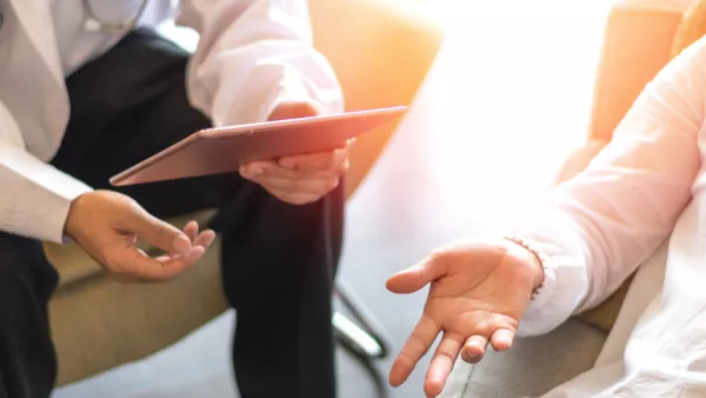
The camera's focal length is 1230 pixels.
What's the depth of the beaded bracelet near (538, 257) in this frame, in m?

1.091 m

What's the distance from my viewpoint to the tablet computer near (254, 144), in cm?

115.3 cm

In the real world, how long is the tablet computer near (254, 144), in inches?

11.1 in

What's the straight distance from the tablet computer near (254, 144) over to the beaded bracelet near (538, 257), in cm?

28.2 cm

